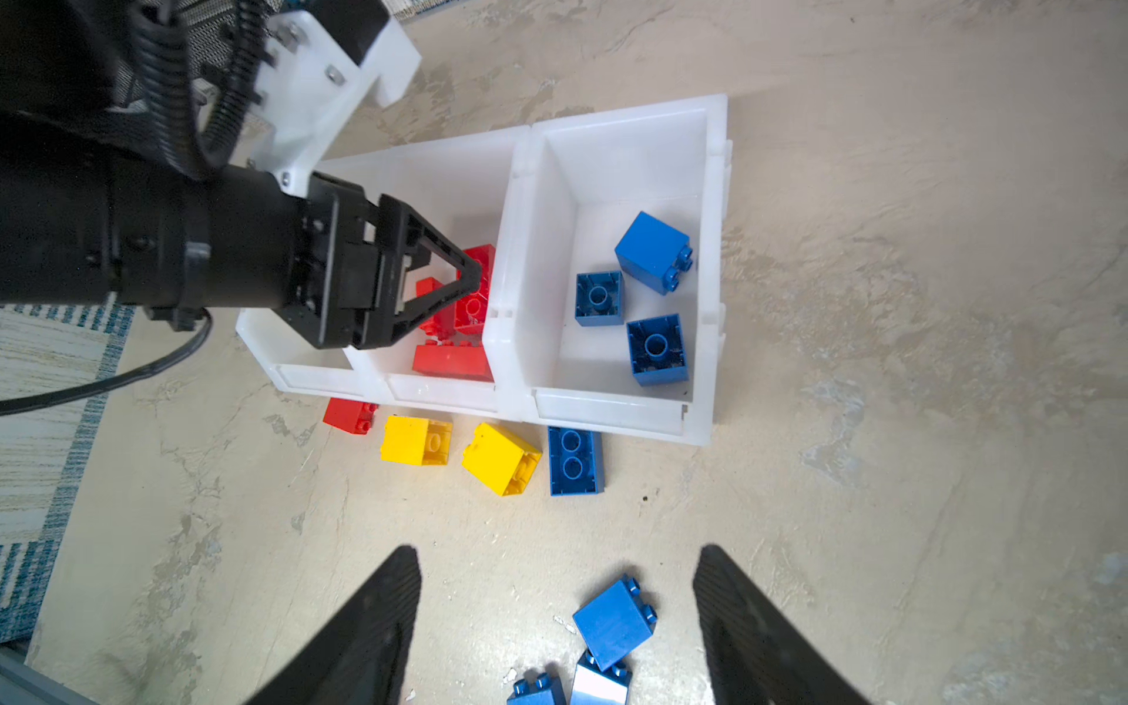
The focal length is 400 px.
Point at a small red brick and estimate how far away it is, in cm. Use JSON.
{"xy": [350, 415], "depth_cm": 34.2}
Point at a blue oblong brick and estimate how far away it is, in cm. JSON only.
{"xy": [571, 460], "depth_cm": 26.6}
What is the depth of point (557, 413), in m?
0.253
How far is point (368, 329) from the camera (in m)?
0.197
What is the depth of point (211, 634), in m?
0.357
